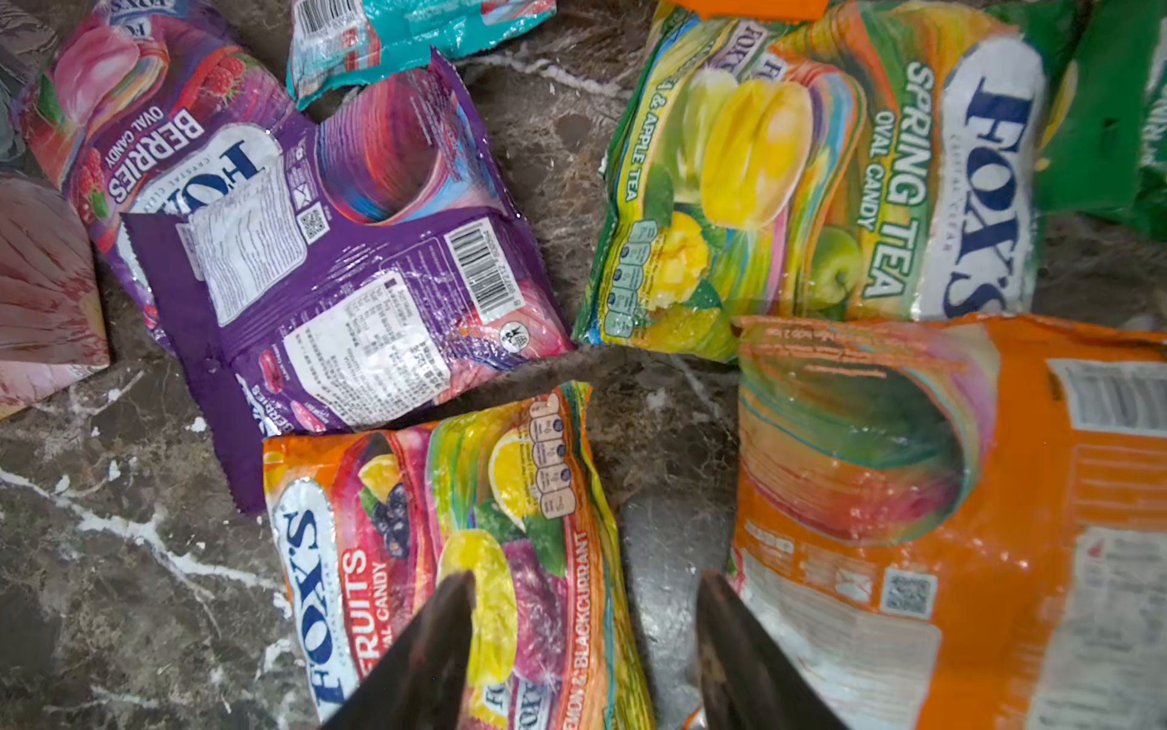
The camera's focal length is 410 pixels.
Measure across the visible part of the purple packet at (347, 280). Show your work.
True size ≈ 15.9 cm
Opposite edges: (181, 361), (512, 201)
Apparent size = sqrt((512 - 181)^2 + (361 - 201)^2) = 368 px
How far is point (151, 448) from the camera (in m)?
0.22
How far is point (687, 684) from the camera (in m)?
0.16
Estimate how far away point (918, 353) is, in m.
0.11
